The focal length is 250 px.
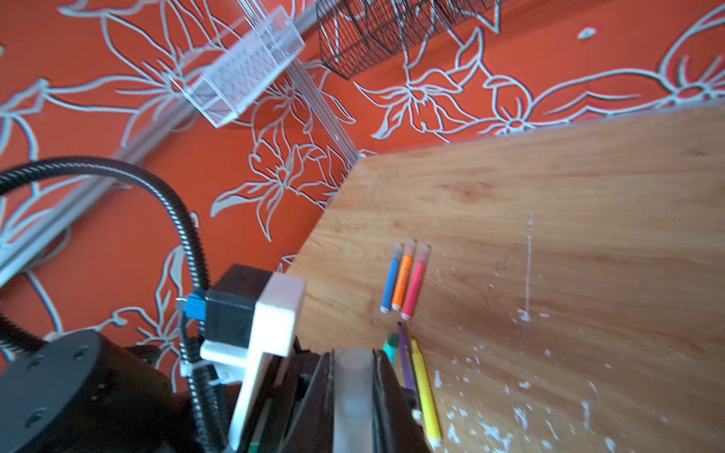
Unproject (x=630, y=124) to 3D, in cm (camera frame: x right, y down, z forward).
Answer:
(44.5, -14.2, 40.8)

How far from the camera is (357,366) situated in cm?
8.2

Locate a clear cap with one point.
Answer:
[353, 395]

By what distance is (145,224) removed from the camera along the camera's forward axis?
1.758 ft

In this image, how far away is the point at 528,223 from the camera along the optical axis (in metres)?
0.405

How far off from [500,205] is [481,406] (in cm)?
29.7

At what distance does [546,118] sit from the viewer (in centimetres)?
51.5

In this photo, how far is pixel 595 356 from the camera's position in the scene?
274 mm

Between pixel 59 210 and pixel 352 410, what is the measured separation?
0.629 metres

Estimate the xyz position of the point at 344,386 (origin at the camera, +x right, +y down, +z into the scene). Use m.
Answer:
(-0.003, 0.046, 0.075)

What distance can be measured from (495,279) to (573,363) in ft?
0.405

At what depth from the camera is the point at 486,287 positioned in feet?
1.252

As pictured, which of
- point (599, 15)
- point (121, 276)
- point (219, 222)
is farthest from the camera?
point (219, 222)

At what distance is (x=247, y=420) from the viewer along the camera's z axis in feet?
0.475

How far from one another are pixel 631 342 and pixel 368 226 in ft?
1.495

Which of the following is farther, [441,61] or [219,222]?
[219,222]

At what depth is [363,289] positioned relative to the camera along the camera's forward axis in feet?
1.686

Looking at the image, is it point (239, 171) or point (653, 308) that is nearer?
point (653, 308)
